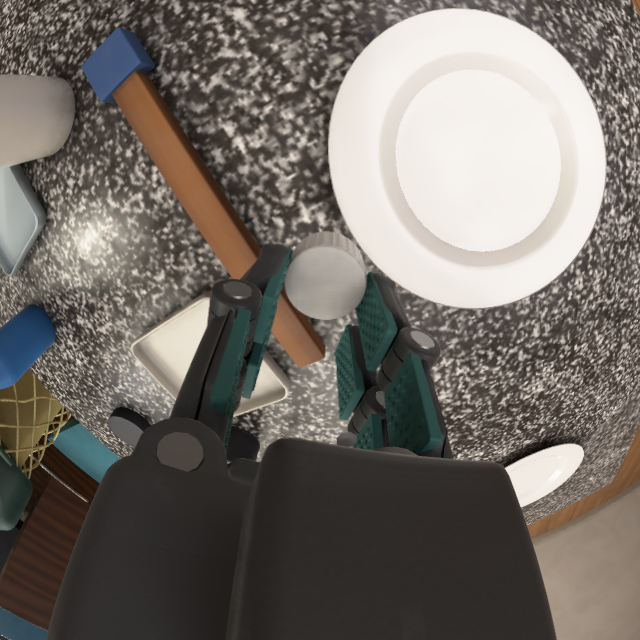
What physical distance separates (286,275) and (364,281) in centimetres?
3.4

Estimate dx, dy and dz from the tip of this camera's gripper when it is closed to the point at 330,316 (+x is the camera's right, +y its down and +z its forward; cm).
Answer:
(0.7, -0.4, 0.7)

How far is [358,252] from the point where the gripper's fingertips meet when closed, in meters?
0.040

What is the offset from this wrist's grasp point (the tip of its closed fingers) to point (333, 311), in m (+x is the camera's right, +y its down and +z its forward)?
(0.009, -0.007, 0.006)

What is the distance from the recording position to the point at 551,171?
0.657ft

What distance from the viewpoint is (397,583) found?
0.060 ft

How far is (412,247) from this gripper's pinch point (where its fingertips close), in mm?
142

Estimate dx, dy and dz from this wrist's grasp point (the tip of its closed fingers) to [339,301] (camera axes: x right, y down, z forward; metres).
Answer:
(0.011, -0.011, 0.003)

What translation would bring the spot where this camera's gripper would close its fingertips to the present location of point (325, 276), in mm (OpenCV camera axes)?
(5, -21, -3)

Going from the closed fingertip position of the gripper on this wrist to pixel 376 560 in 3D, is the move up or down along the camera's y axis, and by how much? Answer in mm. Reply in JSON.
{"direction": "down", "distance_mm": 17}

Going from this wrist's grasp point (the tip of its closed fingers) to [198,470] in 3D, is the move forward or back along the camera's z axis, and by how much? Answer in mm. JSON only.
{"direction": "back", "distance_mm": 93}

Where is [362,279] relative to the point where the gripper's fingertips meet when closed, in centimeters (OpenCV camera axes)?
(2.1, -2.0, -0.3)

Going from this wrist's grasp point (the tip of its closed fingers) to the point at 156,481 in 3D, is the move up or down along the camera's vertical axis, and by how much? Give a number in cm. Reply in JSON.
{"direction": "down", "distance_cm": 2.1}

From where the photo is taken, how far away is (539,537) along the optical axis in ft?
9.374

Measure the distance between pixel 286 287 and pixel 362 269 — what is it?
0.034 m

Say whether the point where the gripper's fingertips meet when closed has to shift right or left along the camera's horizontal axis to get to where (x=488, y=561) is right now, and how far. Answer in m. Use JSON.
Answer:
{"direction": "right", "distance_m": 0.019}

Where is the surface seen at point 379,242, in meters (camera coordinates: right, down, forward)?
(0.047, -0.061, 0.238)

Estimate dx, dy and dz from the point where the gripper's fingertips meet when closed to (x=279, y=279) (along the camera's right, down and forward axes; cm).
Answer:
(-1.2, -1.7, -2.9)

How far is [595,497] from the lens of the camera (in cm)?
237.8

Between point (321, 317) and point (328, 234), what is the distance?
39mm
